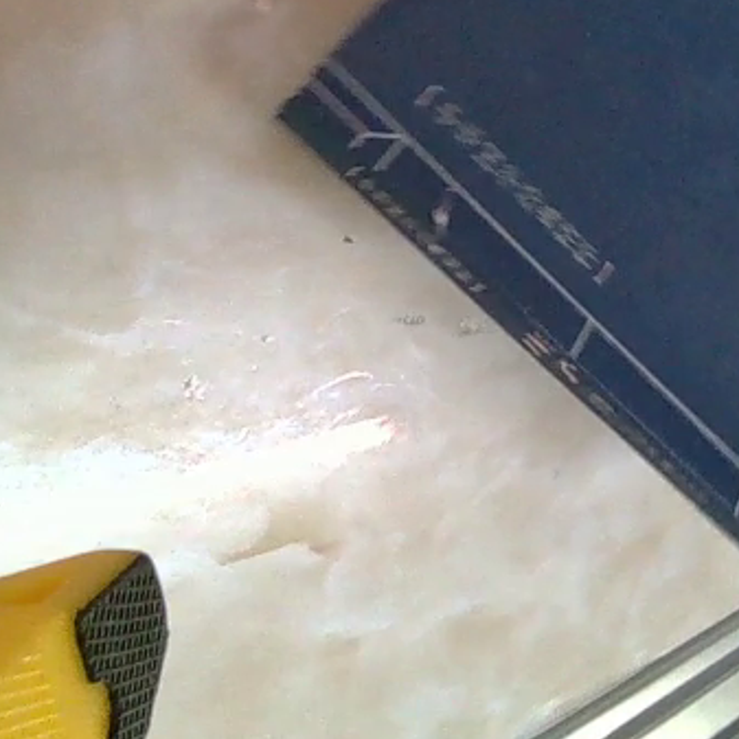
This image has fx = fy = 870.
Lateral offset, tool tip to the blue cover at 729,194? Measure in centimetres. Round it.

Right by 5 centimetres.

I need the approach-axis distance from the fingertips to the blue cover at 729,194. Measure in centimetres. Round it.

9 centimetres.

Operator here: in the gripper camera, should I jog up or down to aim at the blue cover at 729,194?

Up.

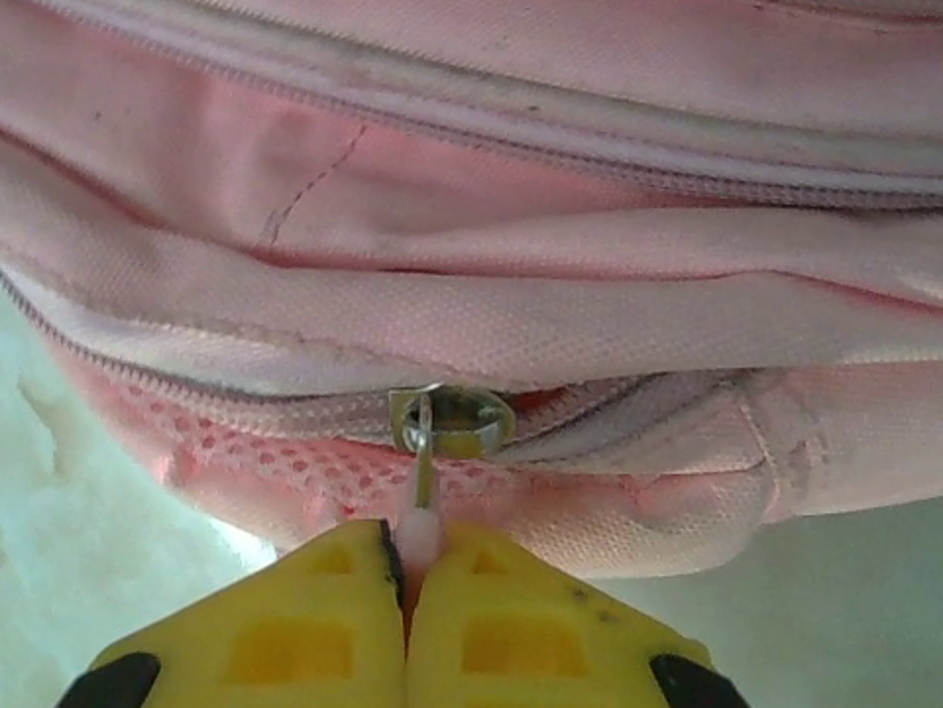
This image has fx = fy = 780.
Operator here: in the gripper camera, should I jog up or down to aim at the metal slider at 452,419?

Up.

